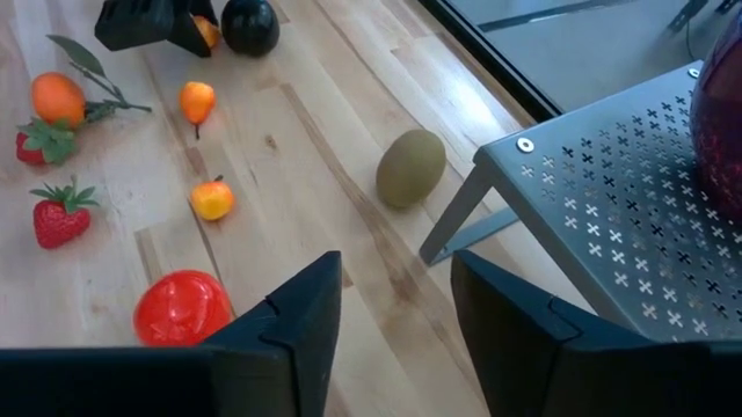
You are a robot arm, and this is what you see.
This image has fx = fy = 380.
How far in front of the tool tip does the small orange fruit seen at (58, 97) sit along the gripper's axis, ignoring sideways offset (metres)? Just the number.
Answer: 0.210
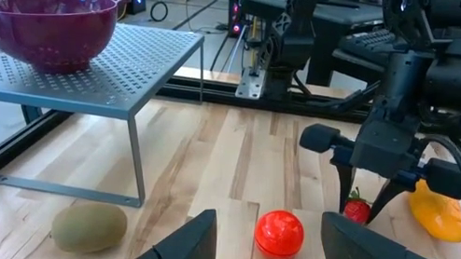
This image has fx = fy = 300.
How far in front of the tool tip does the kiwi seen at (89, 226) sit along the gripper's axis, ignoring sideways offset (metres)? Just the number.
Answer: 0.163
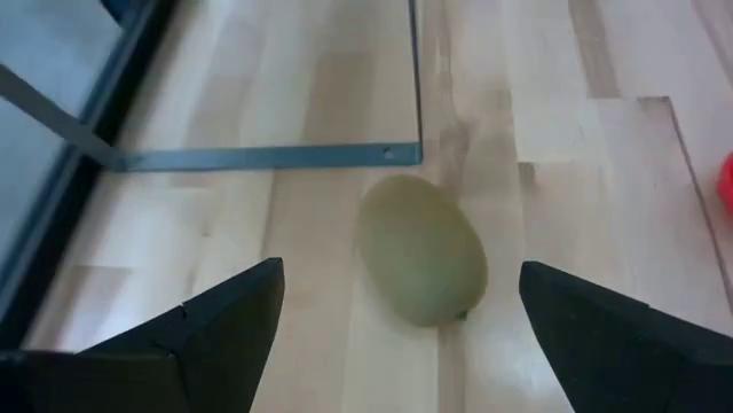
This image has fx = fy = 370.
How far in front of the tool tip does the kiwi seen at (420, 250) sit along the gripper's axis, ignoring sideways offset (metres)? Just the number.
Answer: 0.044
